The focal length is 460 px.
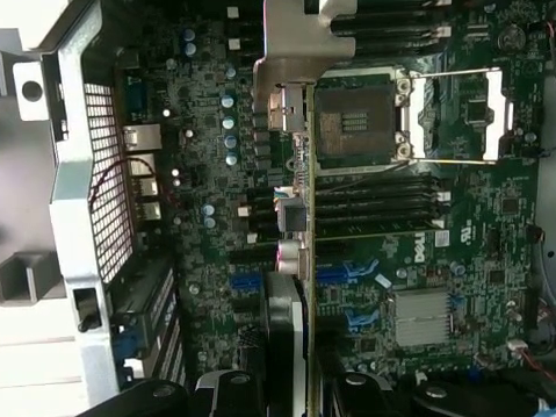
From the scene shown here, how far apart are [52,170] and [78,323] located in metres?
0.19

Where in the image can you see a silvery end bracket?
(293,71)

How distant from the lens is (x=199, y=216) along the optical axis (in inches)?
13.64

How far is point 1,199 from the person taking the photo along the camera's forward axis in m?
0.35

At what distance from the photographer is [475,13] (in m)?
0.33

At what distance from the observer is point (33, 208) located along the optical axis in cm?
35.2

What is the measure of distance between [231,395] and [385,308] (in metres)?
0.29

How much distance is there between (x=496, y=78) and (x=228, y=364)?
0.29 metres

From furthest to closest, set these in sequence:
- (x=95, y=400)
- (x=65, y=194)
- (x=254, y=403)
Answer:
(x=95, y=400), (x=65, y=194), (x=254, y=403)

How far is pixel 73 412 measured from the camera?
38.6cm

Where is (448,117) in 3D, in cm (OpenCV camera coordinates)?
(12.7, -6.7, 34.3)

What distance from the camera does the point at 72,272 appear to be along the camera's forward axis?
195 mm

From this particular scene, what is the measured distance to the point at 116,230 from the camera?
27.6 centimetres

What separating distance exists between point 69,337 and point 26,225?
10.1cm

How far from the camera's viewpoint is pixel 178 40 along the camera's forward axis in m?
0.32

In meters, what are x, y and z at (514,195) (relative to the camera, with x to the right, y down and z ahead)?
(0.184, -0.010, 0.360)

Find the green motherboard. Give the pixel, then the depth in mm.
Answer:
(473, 251), 368 mm

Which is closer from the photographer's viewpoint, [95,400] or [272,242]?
[95,400]

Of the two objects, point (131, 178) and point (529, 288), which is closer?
point (131, 178)
